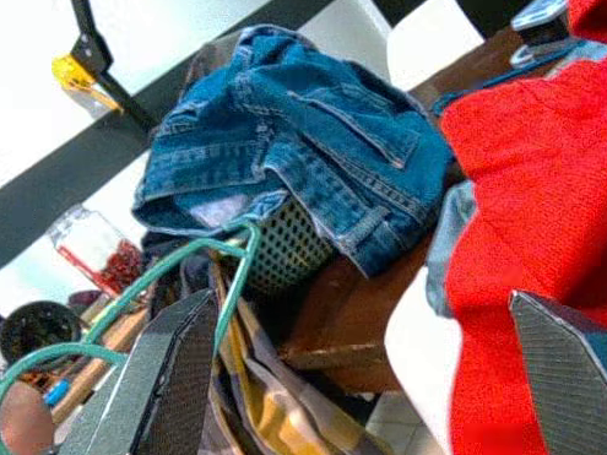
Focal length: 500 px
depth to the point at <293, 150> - 44 centimetres
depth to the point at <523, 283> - 13 centimetres
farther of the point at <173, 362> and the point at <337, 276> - the point at <337, 276>
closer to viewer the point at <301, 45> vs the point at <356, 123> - the point at <356, 123>
